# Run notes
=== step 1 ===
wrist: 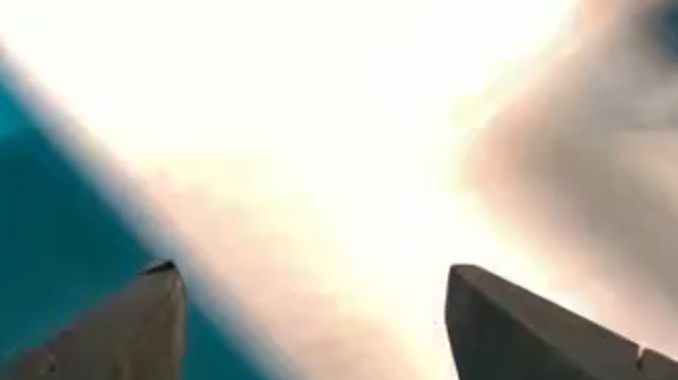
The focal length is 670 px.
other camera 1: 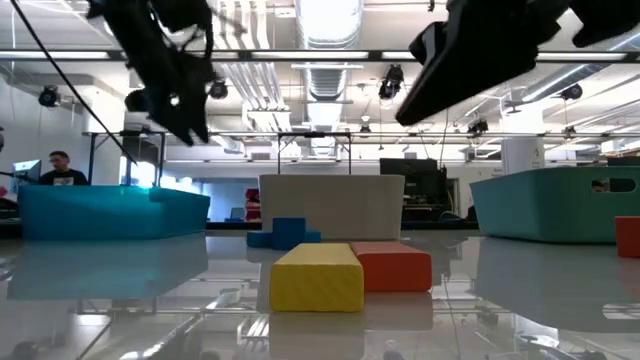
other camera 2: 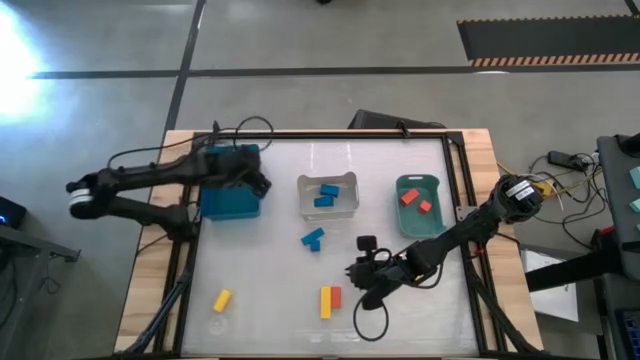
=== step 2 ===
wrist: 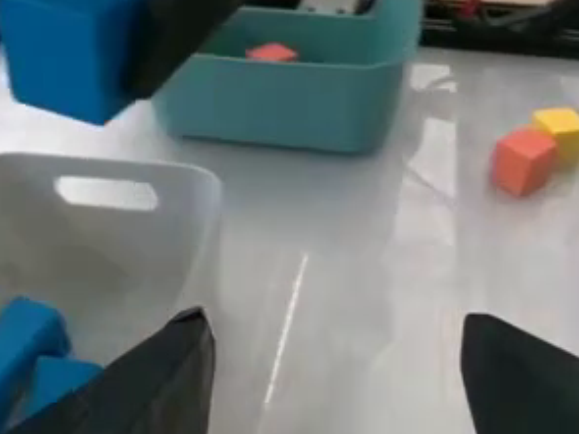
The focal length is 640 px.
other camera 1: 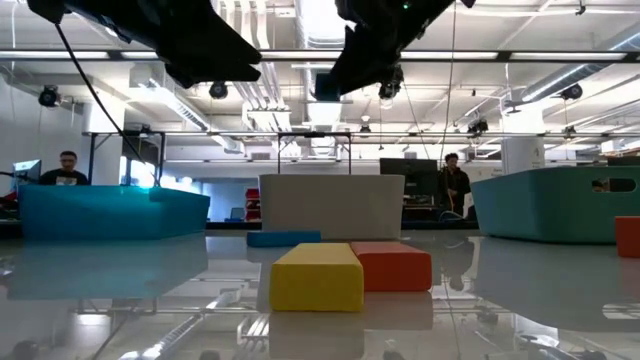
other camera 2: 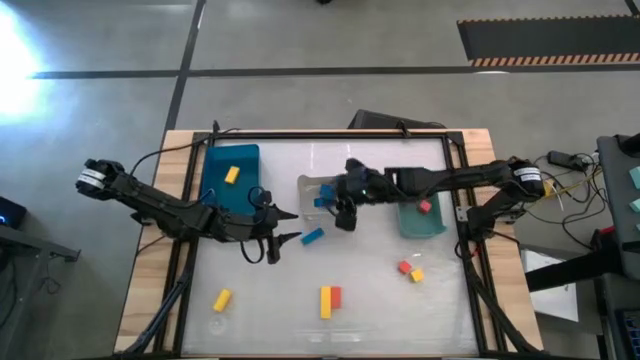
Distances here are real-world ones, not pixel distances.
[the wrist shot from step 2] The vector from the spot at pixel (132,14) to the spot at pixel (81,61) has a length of 0.019 m.
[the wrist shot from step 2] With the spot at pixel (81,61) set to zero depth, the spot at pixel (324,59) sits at 0.396 m.
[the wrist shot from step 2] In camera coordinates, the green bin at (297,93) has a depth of 0.441 m.
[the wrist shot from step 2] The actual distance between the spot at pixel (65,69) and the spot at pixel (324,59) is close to 0.415 m.
